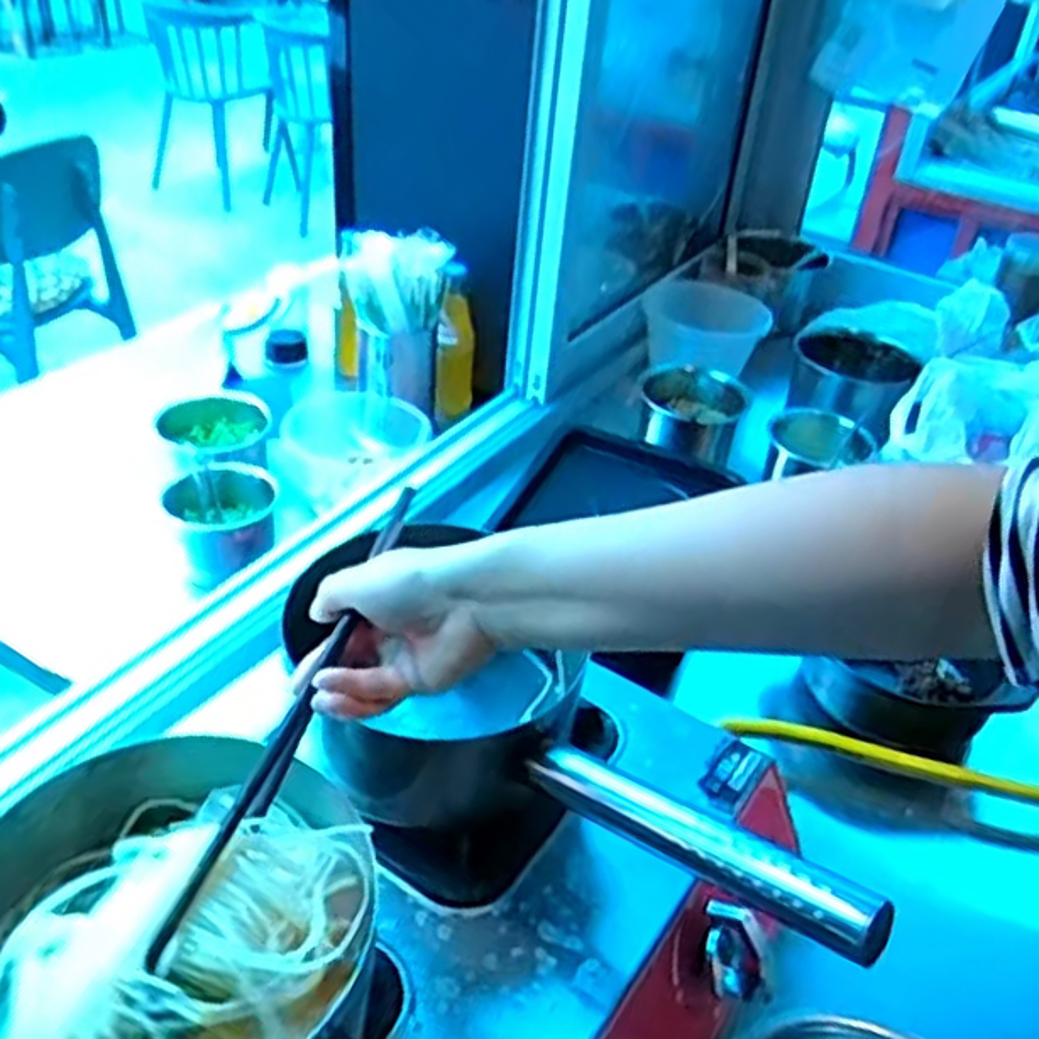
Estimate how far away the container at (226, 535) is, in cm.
104.8
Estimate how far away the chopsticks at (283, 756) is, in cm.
47.7
